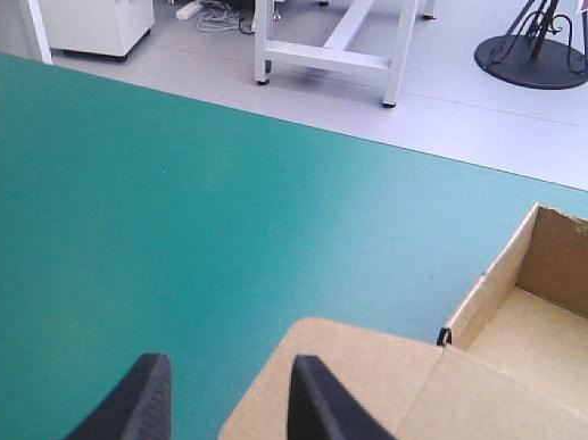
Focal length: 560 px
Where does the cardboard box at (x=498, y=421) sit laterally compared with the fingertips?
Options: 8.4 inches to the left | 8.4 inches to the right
8.4 inches to the right
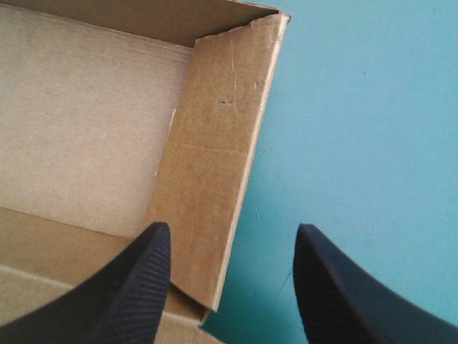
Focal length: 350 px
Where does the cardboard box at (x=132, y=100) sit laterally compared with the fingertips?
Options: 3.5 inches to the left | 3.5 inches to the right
3.5 inches to the left
